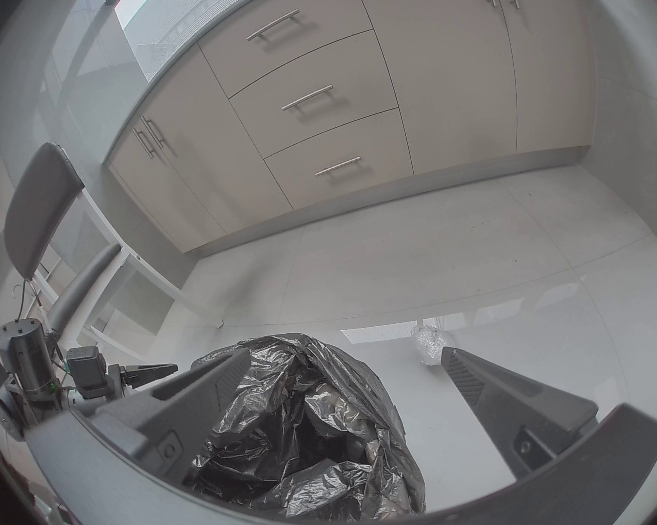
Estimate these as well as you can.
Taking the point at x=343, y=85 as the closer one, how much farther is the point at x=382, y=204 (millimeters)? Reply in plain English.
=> The point at x=382, y=204 is more remote from the camera than the point at x=343, y=85 by 332 millimeters.
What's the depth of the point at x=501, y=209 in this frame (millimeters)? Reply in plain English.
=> The point at x=501, y=209 appears at a camera distance of 483 millimeters.
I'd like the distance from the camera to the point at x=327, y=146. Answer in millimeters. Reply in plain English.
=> The point at x=327, y=146 has a depth from the camera of 559 millimeters.
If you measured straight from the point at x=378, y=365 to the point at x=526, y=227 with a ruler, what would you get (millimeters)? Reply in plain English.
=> The 3D distance between the point at x=378, y=365 and the point at x=526, y=227 comes to 554 millimeters.
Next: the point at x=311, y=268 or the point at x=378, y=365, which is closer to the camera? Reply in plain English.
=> Between the point at x=311, y=268 and the point at x=378, y=365, the one closer to the camera is the point at x=378, y=365.
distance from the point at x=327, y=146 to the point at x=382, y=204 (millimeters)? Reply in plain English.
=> The vector from the point at x=327, y=146 to the point at x=382, y=204 has a length of 315 millimeters.
